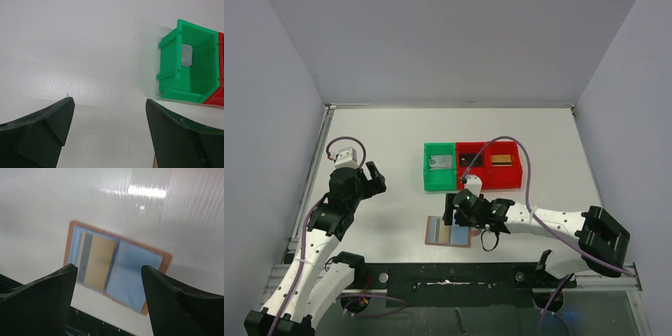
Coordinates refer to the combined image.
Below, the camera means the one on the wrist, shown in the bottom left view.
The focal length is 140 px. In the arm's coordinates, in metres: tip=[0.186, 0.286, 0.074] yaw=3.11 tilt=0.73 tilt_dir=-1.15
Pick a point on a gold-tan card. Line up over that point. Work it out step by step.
Gold-tan card: pixel (99, 262)
Going straight down, the gripper lands at: (123, 255)
Gap right in the picture ≈ -0.038 m
Gap up in the picture ≈ -0.015 m
Picture right, in the arm's axes = (cos(yaw), sin(yaw)) = (cos(3.11), sin(3.11)) = (-1.000, 0.032)
Picture up, in the arm's axes = (-sin(yaw), cos(yaw)) = (-0.032, -1.000)
Move = gap right × picture right + gap up × picture up = -0.038 × (-1.000, 0.032) + (-0.015) × (-0.032, -1.000) = (0.038, 0.014) m
Target = tip + move = (0.186, 0.286) + (0.038, 0.014) = (0.224, 0.300) m
Distance to move = √(0.038² + 0.014²) = 0.040 m
Lined up already (within 0.02 m)? 0.040 ≥ 0.02, so no
